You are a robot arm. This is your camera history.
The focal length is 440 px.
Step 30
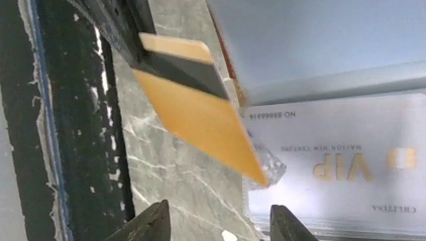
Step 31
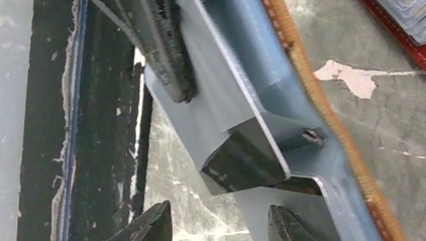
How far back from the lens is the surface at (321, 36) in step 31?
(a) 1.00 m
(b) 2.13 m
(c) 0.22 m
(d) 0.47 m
(c) 0.22 m
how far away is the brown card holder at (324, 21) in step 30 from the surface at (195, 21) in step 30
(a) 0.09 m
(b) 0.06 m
(a) 0.09 m
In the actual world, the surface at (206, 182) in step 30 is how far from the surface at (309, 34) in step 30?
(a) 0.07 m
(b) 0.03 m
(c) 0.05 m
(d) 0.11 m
(d) 0.11 m
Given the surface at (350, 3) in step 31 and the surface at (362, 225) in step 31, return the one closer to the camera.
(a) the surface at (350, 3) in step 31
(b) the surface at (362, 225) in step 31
(b) the surface at (362, 225) in step 31
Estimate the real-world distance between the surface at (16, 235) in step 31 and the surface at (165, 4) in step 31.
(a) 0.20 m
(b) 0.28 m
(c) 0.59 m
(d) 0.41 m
(b) 0.28 m
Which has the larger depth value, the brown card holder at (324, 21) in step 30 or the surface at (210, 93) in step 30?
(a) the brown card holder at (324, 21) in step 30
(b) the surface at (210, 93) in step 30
(a) the brown card holder at (324, 21) in step 30
